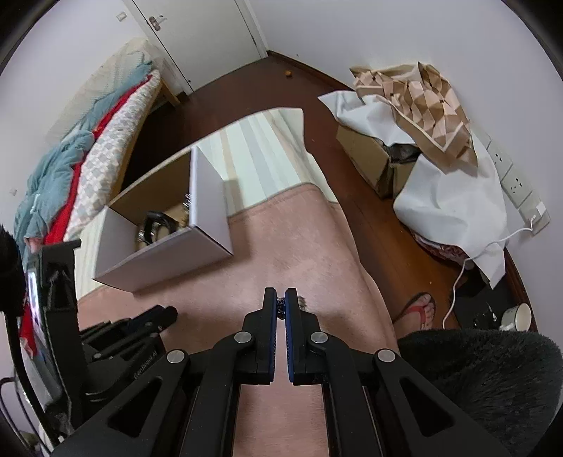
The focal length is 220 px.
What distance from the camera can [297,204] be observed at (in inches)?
9.18

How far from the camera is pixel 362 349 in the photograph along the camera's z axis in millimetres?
156

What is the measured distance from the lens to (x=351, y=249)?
216 mm

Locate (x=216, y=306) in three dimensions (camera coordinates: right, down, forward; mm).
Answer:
(-66, 70, 210)

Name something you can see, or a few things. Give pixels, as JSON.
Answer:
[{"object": "thin chain necklace", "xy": [280, 309]}, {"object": "wall socket", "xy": [517, 190]}]

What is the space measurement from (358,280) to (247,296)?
10.7cm

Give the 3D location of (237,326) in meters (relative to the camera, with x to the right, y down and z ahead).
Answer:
(-0.041, 0.084, 0.195)

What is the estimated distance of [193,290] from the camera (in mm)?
226

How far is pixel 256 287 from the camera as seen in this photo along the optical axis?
8.15 inches

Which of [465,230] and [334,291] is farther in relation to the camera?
[465,230]

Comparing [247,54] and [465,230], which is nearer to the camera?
[465,230]

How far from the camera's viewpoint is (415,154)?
0.50m

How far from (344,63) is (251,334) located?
3.914 ft

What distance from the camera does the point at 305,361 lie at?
0.06m

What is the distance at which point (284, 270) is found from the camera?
20.6cm

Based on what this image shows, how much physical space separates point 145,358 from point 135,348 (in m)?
0.02

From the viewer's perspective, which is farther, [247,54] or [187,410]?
[247,54]

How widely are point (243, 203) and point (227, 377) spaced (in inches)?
8.77
